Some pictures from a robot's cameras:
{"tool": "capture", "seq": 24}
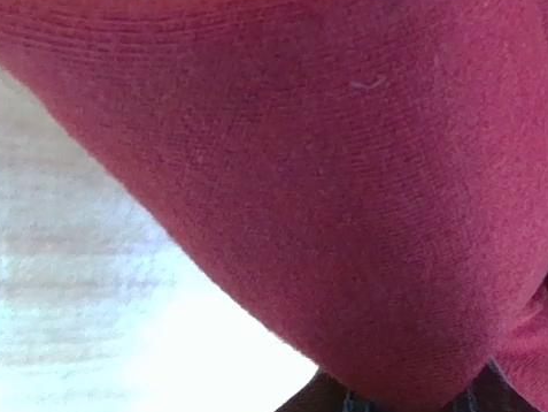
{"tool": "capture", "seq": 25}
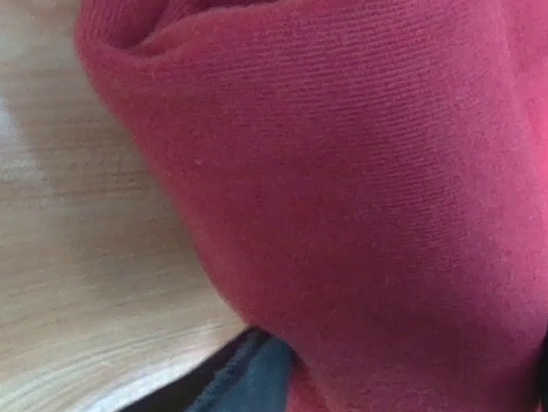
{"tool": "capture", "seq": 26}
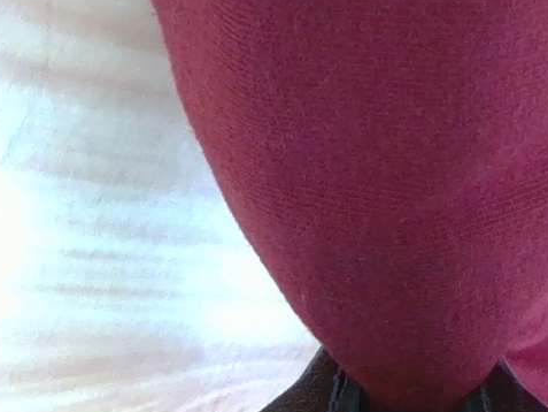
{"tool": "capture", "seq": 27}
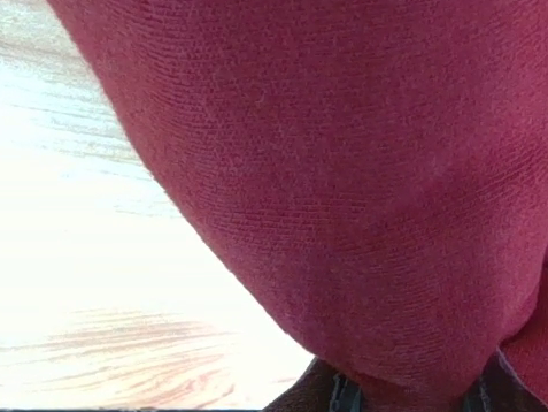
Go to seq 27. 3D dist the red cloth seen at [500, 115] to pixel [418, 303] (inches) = 1.2
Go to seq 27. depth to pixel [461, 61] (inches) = 3.6
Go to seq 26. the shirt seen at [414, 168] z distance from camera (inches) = 3.7
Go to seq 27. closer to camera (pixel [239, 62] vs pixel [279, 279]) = pixel [239, 62]
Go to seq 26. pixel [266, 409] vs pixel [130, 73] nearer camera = pixel [266, 409]
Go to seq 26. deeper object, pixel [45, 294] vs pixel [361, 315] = pixel [45, 294]
